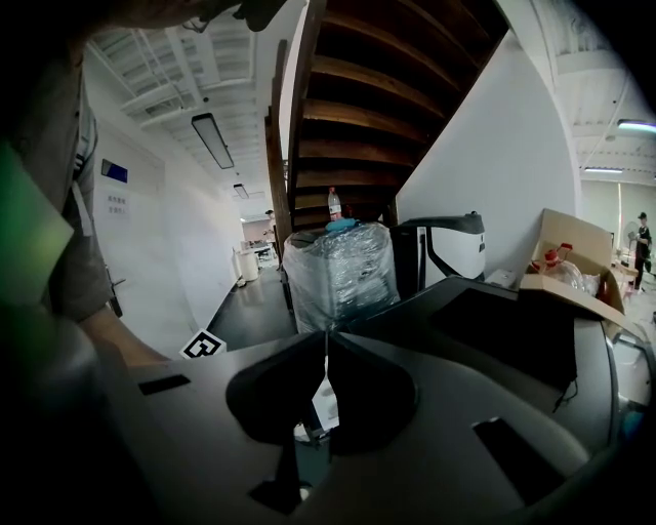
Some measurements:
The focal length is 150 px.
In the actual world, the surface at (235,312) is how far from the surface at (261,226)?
My estimate is 341 cm.
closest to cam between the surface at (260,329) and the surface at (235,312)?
The surface at (260,329), it seems.
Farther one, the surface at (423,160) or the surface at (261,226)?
That would be the surface at (261,226).
